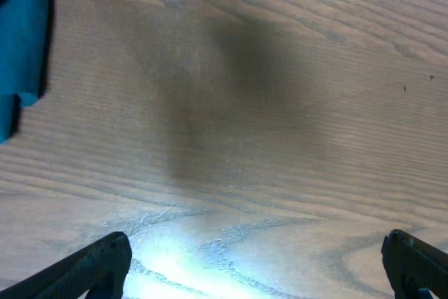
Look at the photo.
Is the fabric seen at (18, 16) leftward or rightward of the gripper?
Left.
What forward distance along the approach axis separates the fingertips from the fabric?
15.2 cm.
For alignment with the fabric, how much vertical motion in the tool frame does the gripper need?
7.4 cm up.
